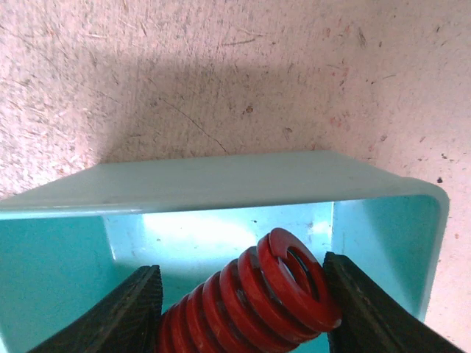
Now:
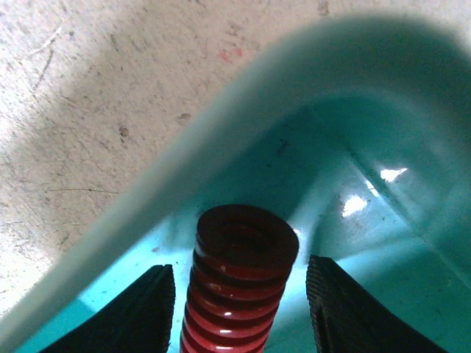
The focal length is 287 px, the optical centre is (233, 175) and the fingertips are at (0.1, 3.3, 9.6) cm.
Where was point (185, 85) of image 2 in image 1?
[303, 116]
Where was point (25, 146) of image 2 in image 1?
[178, 64]
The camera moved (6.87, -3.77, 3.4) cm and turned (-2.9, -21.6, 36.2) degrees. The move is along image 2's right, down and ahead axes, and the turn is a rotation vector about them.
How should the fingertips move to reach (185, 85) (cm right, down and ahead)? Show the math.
In image 1: (303, 116)
Lens distortion: small
Corrected for the turn = (303, 116) rotated by (2.9, 21.6, -36.2) degrees = (363, 20)
Shift in x = 363 - 185 = 178 px
Pixels from centre = 363 - 233 = 130 px
Depth = (focal length · move right - pixels from centre · move ahead) / shift = (287 · 6.87 - 130 · 3.4) / 178 = (1971.69 - 442) / 178 = 1529.69 / 178 = 8.6 cm
Right of the camera = (x - centre x) · depth / focal length = (185 - 233) · 8.6 / 287 = -1.4 cm
Down from the camera = (y - centre y) · depth / focal length = (85 - 175) · 8.6 / 287 = -2.7 cm
From the fingertips = (right, down, depth) - fingertips = (-1.4, -2.7, 8.6) - (0.1, 3.3, 9.6) = (-1.5, -6.0, -1.0) cm
Between the fingers? no
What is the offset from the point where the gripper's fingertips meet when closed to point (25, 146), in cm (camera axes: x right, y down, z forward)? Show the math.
In image 1: (178, 64)
Lens distortion: small
Corrected for the turn = (178, 64) rotated by (2.9, 21.6, -36.2) degrees = (222, 73)
Shift in x = 222 - 25 = 197 px
Pixels from centre = 222 - 233 = -11 px
Depth = (focal length · move right - pixels from centre · move ahead) / shift = (287 · 6.87 - (-11) · 3.4) / 197 = (1971.69 - (-37.4)) / 197 = 2009.09 / 197 = 10.2 cm
Right of the camera = (x - centre x) · depth / focal length = (25 - 233) · 10.2 / 287 = -7.4 cm
Down from the camera = (y - centre y) · depth / focal length = (146 - 175) · 10.2 / 287 = -1.0 cm
From the fingertips = (right, down, depth) - fingertips = (-7.4, -1.0, 10.2) - (0.1, 3.3, 9.6) = (-7.5, -4.3, 0.6) cm
Between the fingers? no
